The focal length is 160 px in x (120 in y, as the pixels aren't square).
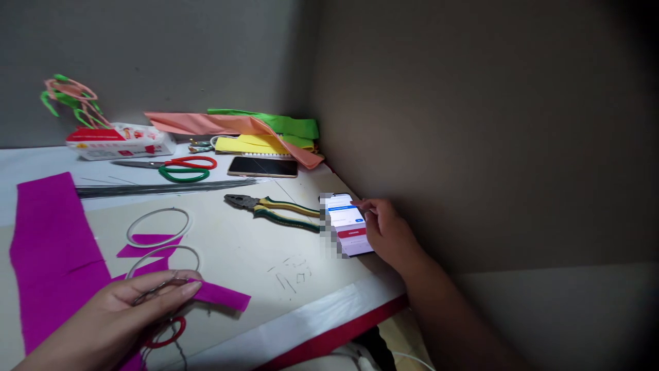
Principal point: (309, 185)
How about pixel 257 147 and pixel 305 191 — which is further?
pixel 257 147

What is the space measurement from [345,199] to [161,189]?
39.1 centimetres

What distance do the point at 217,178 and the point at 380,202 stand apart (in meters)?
0.35

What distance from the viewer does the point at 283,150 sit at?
475 mm

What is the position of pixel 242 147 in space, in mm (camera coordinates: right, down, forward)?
(-189, -141, 450)

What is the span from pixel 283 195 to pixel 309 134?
0.817ft

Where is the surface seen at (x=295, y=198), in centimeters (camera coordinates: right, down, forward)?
(-3.2, 3.8, 34.3)

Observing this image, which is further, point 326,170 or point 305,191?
point 326,170

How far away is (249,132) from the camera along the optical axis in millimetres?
485

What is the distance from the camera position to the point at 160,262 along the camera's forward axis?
22.9cm

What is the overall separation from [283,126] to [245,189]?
1.003ft

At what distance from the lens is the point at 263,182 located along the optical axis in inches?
14.76

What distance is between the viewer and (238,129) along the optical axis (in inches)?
18.78

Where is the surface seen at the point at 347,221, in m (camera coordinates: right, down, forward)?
(0.072, 0.093, 0.310)

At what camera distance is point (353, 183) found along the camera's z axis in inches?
15.97

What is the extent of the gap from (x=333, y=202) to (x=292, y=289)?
7.91 inches

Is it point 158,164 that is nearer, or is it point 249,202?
point 249,202

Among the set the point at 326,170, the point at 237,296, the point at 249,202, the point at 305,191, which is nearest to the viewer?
the point at 237,296

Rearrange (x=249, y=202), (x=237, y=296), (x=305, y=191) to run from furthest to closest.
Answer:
(x=305, y=191) → (x=249, y=202) → (x=237, y=296)

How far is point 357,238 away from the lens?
28.8 centimetres

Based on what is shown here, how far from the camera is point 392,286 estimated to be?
24.1cm

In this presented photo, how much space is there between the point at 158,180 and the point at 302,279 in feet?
1.29

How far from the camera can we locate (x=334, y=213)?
12.74 inches
